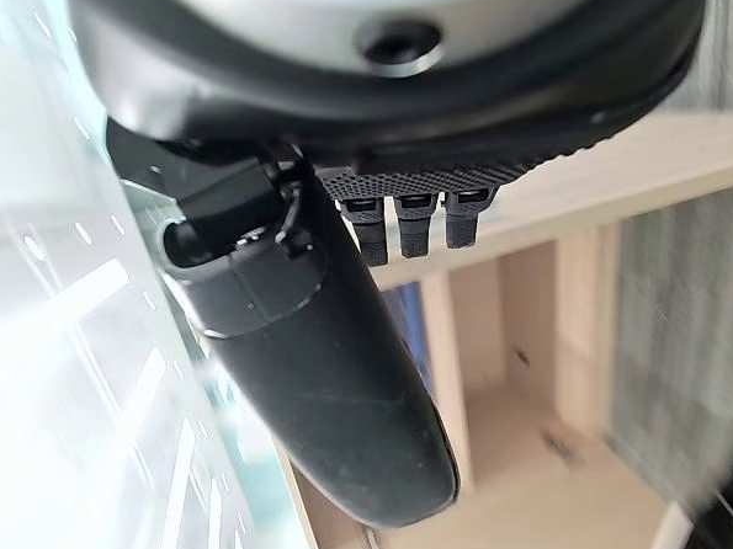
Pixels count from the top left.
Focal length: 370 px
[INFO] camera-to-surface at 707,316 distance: 672mm
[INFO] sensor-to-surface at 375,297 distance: 75mm
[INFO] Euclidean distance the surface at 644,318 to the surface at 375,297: 931mm
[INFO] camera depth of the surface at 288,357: 66mm
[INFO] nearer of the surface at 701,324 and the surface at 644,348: the surface at 701,324
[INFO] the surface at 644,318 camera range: 785mm
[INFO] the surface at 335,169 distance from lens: 68mm
